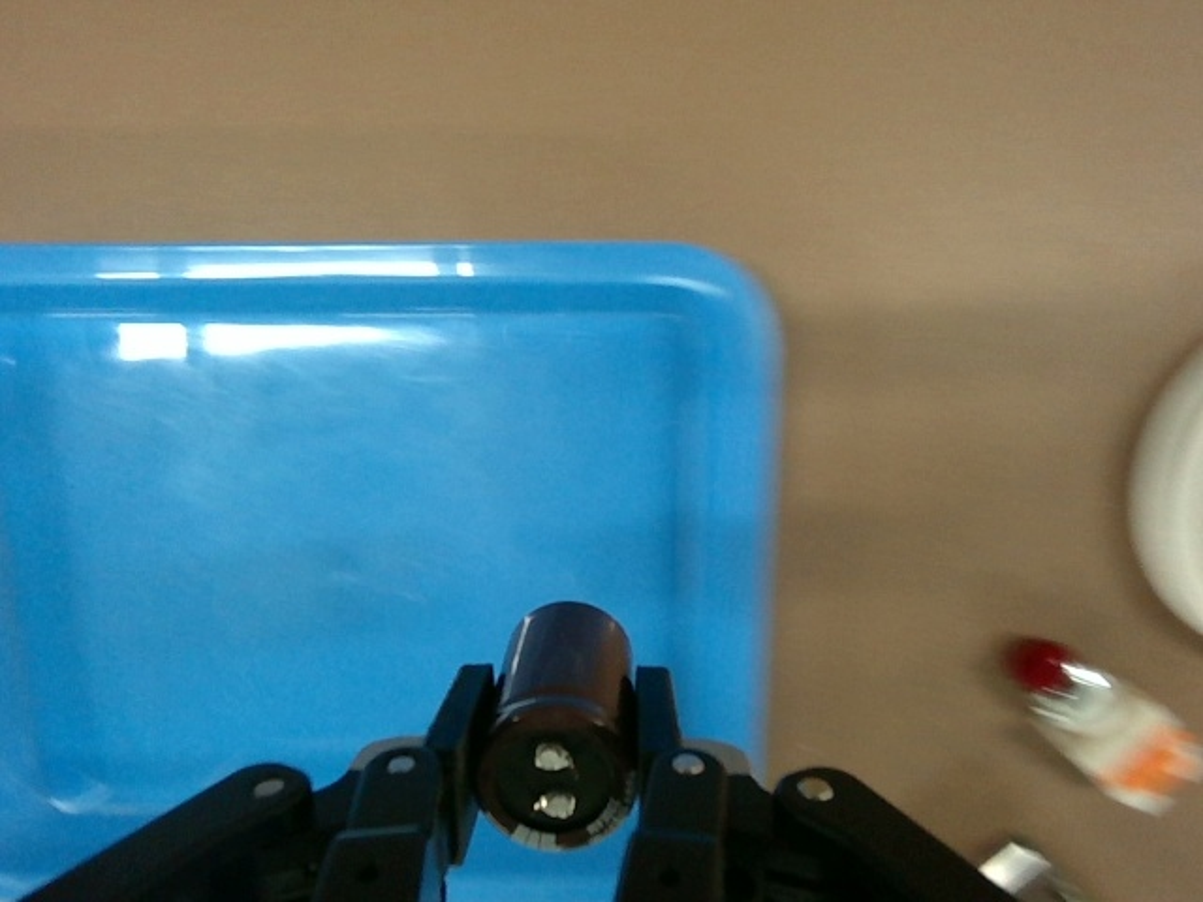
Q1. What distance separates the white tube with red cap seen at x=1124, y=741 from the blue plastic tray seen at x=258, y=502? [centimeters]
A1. Around 35.9 centimeters, point to point.

